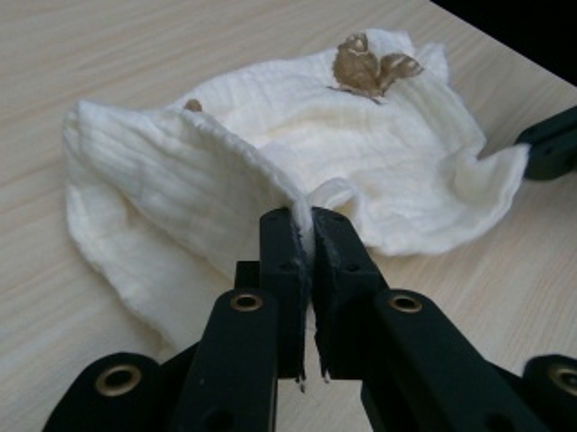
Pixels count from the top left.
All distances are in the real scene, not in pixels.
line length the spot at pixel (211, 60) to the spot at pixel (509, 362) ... 23 centimetres.
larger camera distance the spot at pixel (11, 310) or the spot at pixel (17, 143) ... The spot at pixel (17, 143).
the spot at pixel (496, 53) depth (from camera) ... 34 centimetres.
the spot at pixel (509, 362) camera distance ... 18 centimetres.
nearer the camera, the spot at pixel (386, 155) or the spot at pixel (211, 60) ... The spot at pixel (386, 155).
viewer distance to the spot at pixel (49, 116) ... 20 centimetres.
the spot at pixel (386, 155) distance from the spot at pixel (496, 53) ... 20 centimetres.
